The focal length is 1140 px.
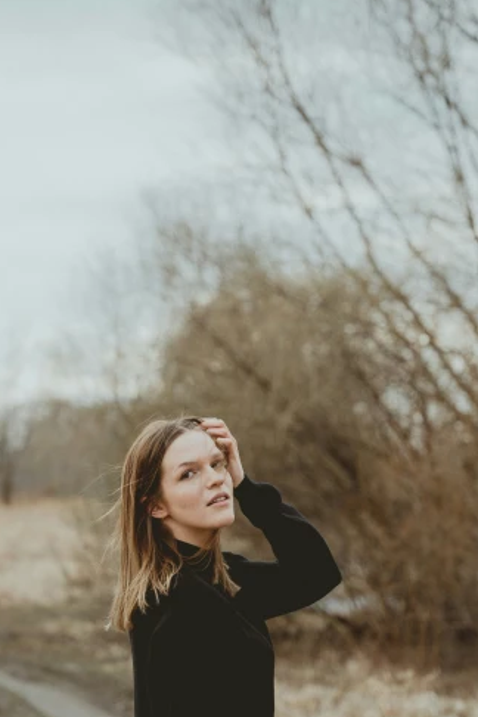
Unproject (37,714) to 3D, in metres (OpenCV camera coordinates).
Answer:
(-2.04, 3.62, 11.51)

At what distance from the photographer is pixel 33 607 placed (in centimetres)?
2099

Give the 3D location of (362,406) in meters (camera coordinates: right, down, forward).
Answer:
(1.58, 0.62, 14.63)

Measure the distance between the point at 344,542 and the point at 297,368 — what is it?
2326 mm

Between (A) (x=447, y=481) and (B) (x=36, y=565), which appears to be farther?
(B) (x=36, y=565)

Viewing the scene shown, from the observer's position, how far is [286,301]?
14.8 meters

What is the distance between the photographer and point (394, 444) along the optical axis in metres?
14.2

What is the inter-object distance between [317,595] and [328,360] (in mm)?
11564

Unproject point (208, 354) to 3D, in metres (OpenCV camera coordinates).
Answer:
(-0.41, -0.05, 15.51)

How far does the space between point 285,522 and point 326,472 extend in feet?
39.1

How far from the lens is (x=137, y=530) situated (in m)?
2.93

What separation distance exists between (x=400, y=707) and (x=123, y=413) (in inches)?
297

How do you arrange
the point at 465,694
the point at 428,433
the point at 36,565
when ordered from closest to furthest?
the point at 465,694 < the point at 428,433 < the point at 36,565

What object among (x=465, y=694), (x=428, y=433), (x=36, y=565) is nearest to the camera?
(x=465, y=694)

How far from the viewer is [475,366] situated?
12.8 m

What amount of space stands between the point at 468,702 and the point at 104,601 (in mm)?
9180

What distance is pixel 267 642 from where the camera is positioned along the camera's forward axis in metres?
2.76

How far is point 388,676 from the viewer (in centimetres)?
1243

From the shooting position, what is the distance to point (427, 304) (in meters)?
13.5

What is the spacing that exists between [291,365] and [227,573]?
38.4 ft

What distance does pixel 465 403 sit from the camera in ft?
43.8

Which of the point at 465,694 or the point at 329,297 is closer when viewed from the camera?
the point at 465,694

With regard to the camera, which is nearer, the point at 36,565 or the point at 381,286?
the point at 381,286
